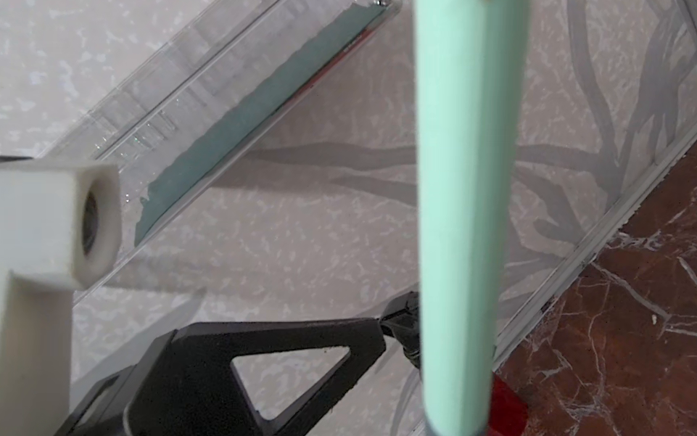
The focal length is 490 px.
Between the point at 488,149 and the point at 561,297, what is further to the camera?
the point at 561,297

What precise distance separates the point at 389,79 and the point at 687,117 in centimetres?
39.7

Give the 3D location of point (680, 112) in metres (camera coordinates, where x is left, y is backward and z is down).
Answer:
(-0.417, -0.541, -0.124)

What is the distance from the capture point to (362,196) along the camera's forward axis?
0.495 meters

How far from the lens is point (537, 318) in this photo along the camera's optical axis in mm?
488

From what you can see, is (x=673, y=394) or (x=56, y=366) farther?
(x=673, y=394)

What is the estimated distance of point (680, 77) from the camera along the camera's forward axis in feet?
1.726

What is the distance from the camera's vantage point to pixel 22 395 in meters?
0.147

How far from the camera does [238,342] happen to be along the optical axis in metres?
0.211

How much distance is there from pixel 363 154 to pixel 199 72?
162 millimetres

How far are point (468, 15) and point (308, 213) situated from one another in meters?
0.452

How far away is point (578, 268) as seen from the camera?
49.5 centimetres

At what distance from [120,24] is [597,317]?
1.528 ft

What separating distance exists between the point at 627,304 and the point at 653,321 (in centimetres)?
3.1

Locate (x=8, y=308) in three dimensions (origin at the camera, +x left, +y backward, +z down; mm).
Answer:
(78, -136, 19)

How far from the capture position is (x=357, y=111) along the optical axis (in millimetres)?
468

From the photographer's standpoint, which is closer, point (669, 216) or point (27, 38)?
point (27, 38)

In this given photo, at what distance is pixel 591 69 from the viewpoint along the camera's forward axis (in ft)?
1.640

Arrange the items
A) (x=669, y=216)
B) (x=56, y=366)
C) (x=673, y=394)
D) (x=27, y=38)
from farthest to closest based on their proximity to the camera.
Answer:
(x=669, y=216)
(x=27, y=38)
(x=673, y=394)
(x=56, y=366)

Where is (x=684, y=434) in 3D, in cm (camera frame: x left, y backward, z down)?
(-24.3, -32.2, 14.8)

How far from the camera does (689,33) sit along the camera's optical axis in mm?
508

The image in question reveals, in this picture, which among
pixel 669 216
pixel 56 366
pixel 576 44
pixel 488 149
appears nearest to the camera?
pixel 488 149

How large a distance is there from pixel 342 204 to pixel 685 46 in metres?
0.445
